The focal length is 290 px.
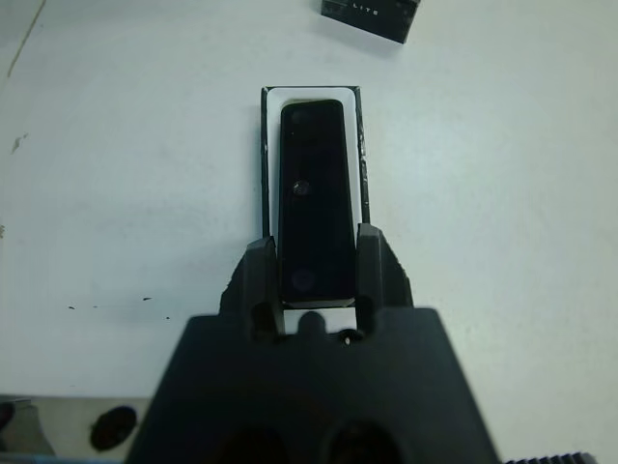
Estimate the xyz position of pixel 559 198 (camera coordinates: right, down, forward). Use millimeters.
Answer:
(133, -27, 157)

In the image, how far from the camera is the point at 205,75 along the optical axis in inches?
6.28

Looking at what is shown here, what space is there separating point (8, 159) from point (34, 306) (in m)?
0.083

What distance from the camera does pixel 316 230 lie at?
0.113 metres

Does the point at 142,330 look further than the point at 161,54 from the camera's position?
No

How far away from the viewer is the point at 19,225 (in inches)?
5.64

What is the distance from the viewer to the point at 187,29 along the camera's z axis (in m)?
0.164

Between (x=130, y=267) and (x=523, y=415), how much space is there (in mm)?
208

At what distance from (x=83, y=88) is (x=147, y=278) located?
4.51 inches

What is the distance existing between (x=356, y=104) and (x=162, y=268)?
12.3 cm

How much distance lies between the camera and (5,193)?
5.72 inches

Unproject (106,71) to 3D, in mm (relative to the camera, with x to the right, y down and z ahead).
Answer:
(-119, -99, 158)

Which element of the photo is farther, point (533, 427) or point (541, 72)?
point (541, 72)

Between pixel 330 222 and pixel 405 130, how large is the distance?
8.4cm

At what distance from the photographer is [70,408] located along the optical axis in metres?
0.131

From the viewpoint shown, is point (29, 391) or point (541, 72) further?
point (541, 72)

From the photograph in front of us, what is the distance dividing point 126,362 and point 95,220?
7.3 cm

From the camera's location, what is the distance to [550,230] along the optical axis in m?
0.154

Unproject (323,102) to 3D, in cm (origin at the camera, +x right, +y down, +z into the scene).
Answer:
(0.2, -6.6, 13.1)

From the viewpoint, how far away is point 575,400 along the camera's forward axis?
141 millimetres

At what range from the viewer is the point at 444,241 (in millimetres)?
151
